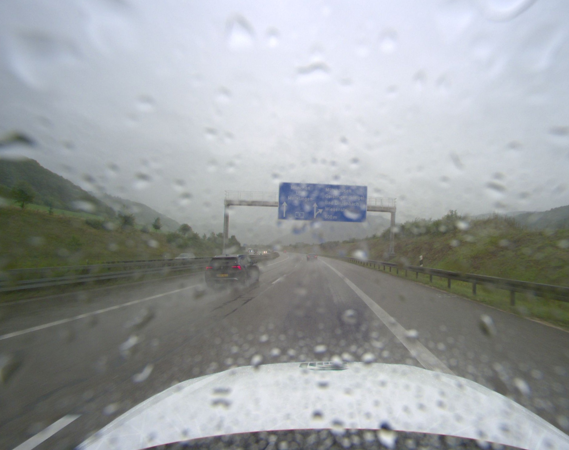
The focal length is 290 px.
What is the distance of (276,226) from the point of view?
120 ft

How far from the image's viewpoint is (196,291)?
38.6 ft

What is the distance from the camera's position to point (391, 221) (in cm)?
3473

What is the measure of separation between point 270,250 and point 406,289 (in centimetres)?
2640

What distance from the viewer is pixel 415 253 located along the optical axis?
99.3 feet

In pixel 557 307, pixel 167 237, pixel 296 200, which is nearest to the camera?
pixel 557 307

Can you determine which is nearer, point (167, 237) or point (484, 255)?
point (484, 255)

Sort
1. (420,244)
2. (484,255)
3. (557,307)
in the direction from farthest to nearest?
(420,244), (484,255), (557,307)

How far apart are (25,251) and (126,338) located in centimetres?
4330

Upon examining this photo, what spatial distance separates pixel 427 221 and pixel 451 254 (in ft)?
64.3

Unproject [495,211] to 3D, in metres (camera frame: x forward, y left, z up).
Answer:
(25.20, -19.78, 1.27)

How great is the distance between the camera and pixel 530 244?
46.0ft

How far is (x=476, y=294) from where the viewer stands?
884 cm

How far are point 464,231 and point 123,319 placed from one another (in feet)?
94.7

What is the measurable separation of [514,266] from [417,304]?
9.12 meters

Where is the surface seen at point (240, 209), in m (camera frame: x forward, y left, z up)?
(36.13, 5.04, 1.74)

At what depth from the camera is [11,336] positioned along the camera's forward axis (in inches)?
249

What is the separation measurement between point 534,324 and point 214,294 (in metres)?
10.3

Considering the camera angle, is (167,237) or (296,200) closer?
(296,200)

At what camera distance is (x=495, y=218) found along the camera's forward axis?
25.0 meters

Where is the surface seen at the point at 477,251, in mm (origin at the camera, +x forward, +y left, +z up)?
(18379, -13249, -1732)

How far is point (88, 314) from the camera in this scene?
8.46 metres

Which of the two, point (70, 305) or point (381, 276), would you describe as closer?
point (70, 305)
